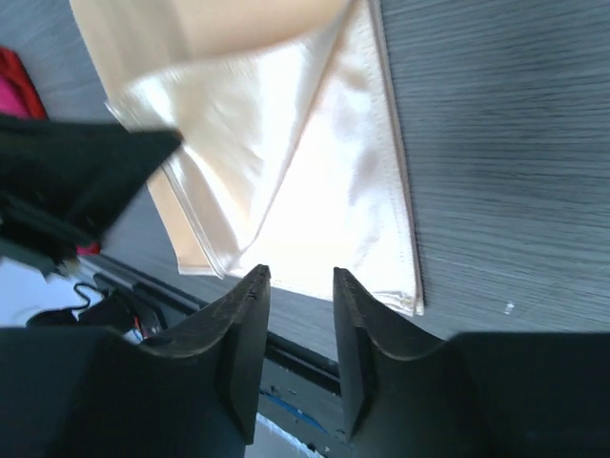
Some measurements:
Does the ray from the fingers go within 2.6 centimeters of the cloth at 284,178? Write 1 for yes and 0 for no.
0
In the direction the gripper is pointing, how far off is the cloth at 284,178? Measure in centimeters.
About 9.4 centimeters
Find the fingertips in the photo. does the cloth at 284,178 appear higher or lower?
Higher
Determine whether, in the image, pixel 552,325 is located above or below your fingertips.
Below
